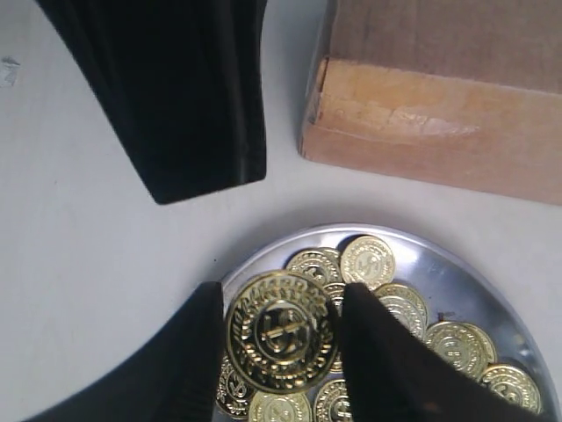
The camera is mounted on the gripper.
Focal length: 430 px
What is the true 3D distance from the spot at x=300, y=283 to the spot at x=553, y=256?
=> Approximately 0.219 meters.
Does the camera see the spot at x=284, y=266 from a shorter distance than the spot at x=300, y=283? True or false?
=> False.
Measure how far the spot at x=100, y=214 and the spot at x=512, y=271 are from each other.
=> Approximately 0.259 meters.
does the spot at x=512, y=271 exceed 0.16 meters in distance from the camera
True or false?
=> True.
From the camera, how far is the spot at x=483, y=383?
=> Approximately 0.236 meters.
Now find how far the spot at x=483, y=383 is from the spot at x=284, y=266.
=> Approximately 0.125 meters.
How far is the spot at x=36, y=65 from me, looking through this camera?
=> Approximately 0.316 meters.
